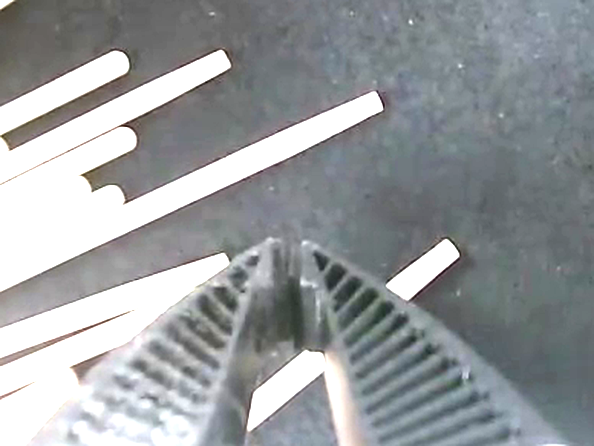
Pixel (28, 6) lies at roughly 171mm from the camera.
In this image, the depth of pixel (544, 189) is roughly 146mm.
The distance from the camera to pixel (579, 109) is 147mm.
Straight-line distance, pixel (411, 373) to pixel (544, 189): 67mm.
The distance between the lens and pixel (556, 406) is 142mm.
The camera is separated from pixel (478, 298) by 147mm.
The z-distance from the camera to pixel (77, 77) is 166mm.
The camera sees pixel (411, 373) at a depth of 98mm.
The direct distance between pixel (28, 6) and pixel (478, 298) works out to 127mm.
